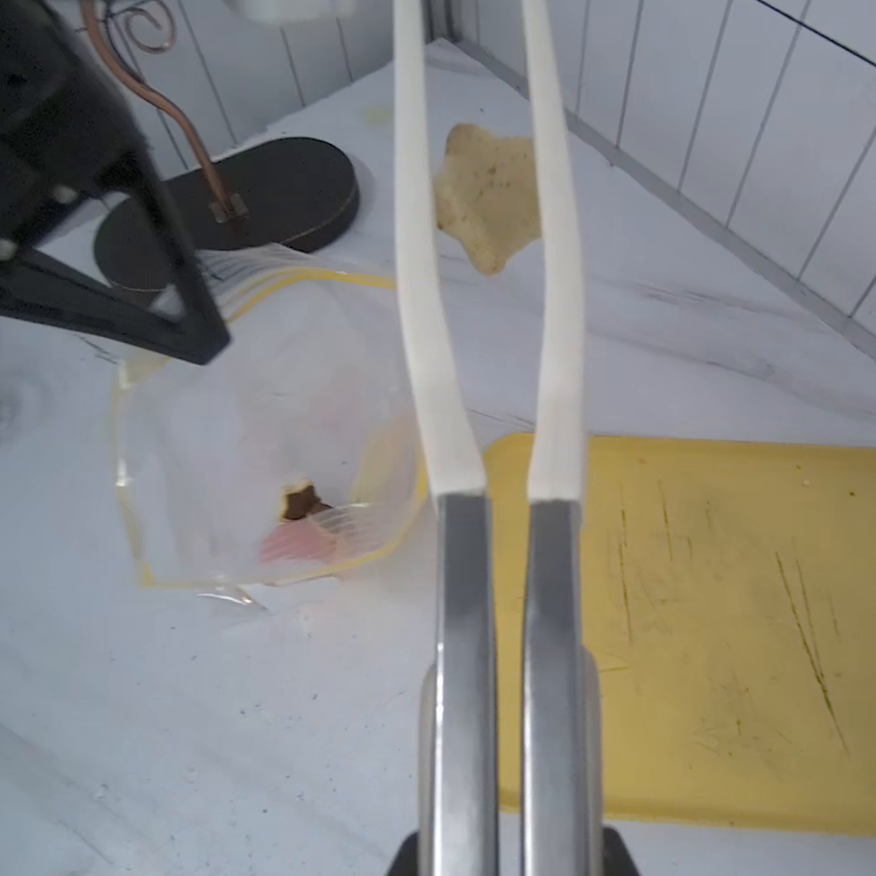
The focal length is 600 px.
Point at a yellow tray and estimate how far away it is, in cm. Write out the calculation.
Location: (781, 616)
Edges: (796, 828), (812, 447)
Size in the image = √((812 - 796)² + (828 - 447)²) = 381 px
Physical size ≈ 22.9 cm
Depth = focal length · physical size / size in the image = 600 · 22.9 / 381 = 36.1 cm
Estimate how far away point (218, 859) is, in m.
0.312
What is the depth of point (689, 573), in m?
0.378
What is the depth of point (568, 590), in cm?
8.2
